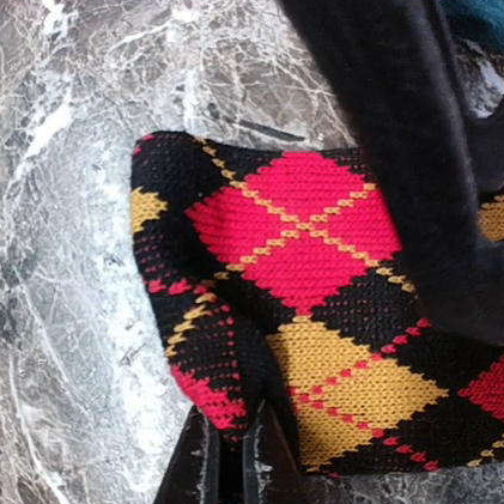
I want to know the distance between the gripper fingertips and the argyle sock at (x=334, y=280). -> About 3.8cm from the argyle sock at (x=334, y=280).
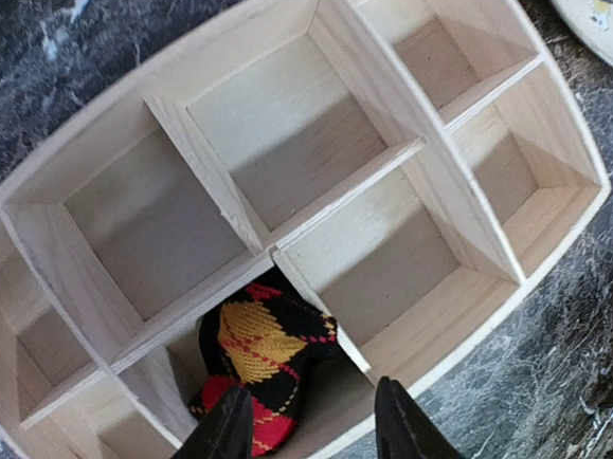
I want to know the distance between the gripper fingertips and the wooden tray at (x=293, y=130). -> About 11.7cm from the wooden tray at (x=293, y=130).
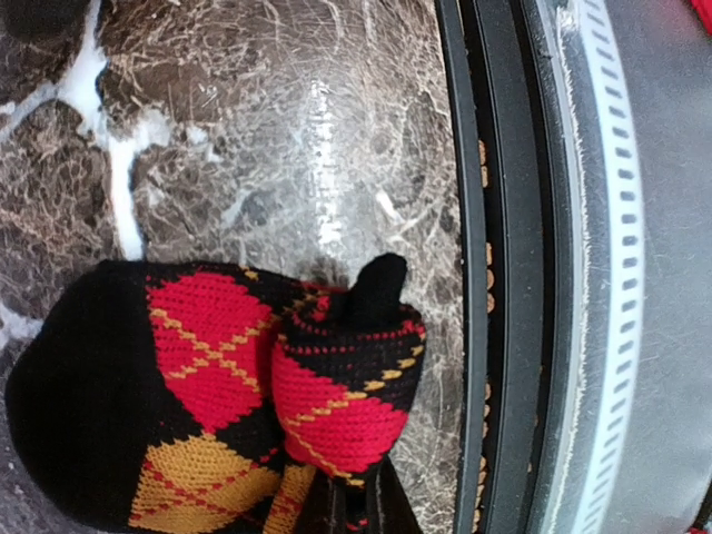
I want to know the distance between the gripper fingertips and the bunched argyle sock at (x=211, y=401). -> About 4.1cm from the bunched argyle sock at (x=211, y=401).
